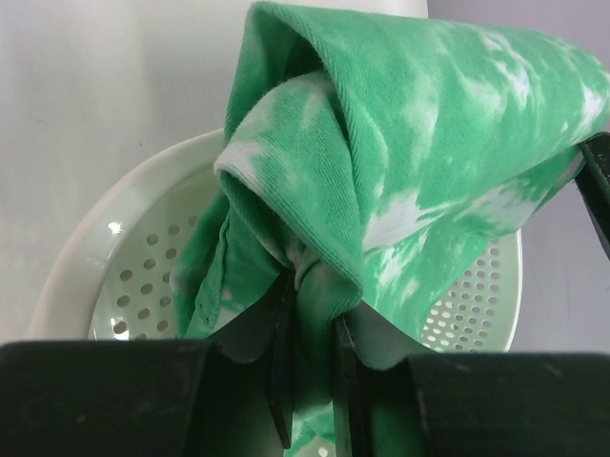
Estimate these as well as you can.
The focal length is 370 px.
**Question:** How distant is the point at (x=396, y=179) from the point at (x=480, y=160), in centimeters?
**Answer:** 4.3 centimeters

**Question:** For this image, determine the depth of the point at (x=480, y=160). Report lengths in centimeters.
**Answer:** 12.4 centimeters

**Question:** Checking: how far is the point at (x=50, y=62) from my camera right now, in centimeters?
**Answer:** 15.1 centimeters

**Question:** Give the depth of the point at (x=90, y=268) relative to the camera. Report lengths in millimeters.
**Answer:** 138 millimeters

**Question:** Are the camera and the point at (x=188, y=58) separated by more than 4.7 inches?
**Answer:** Yes

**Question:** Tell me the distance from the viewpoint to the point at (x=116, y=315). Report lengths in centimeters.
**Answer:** 15.7 centimeters

